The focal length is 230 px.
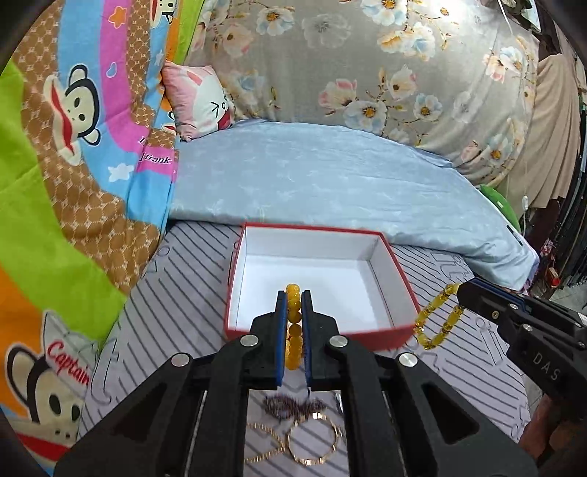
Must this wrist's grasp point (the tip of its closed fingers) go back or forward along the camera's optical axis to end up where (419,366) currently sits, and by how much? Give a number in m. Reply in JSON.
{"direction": "back", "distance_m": 0.081}

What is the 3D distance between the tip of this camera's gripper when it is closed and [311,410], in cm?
16.5

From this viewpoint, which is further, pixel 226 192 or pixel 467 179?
pixel 467 179

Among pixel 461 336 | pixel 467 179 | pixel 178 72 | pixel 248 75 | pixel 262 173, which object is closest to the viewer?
pixel 461 336

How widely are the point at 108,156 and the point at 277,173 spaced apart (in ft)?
1.362

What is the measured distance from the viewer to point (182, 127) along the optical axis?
70.2cm

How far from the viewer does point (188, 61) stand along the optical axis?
67.4cm

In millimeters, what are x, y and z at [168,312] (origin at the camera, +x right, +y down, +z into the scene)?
(-169, 101, 260)

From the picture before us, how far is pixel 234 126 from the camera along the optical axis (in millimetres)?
934

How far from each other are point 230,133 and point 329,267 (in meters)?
0.748

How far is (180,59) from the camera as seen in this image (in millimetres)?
620

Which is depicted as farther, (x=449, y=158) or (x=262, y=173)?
(x=449, y=158)

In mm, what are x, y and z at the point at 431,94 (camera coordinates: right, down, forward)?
(686, -716, 801)

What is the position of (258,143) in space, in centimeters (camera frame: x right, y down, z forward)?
(-12.4, -33.6, 74.6)

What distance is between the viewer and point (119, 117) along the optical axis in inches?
14.54

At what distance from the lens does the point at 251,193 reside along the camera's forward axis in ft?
1.518

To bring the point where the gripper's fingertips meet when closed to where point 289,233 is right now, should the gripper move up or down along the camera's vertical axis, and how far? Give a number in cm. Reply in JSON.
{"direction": "up", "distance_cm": 4.2}

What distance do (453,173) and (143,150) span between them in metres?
1.342

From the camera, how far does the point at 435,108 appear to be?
33.40 inches

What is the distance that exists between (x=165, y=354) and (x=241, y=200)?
1.033 feet

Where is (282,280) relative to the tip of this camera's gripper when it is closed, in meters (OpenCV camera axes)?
(-0.017, 0.029, 0.208)

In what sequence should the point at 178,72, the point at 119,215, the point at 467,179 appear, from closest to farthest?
the point at 119,215 → the point at 178,72 → the point at 467,179

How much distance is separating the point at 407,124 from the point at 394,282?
3.377ft

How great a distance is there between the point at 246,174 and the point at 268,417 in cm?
50.3

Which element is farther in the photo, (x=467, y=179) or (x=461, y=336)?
(x=467, y=179)

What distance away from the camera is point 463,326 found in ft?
0.933

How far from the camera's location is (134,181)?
384 mm
